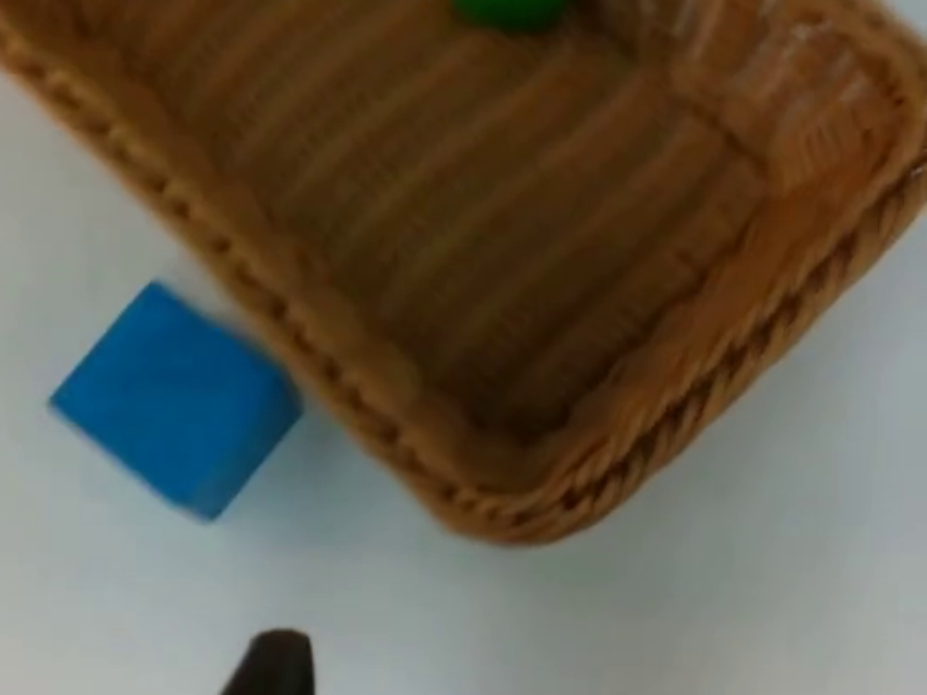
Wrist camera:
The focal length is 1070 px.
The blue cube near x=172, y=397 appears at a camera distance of 30.4cm.
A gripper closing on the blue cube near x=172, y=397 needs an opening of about 6.2cm.
